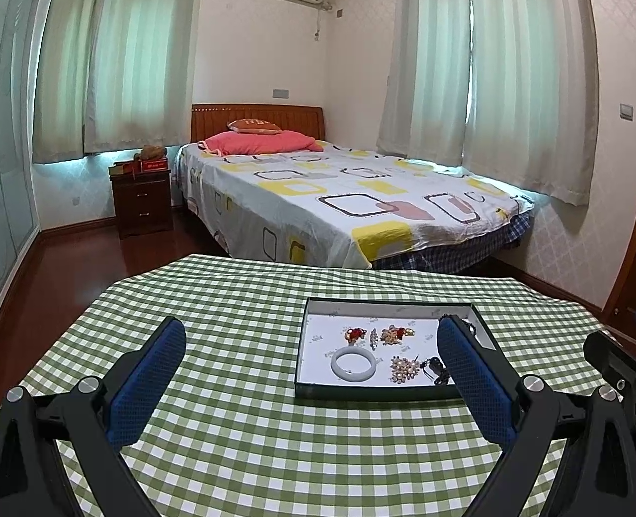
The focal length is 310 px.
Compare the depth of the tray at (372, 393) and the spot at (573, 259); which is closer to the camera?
The nearer one is the tray at (372, 393).

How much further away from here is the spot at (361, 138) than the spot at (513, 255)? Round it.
Just about 0.9 m.

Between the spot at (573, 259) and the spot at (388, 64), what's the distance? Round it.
I get 2.0 m.

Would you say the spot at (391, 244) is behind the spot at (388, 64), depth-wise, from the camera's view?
no

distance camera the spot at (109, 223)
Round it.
About 2.1 m from the camera.

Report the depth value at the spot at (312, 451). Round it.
It's 0.3 m away.

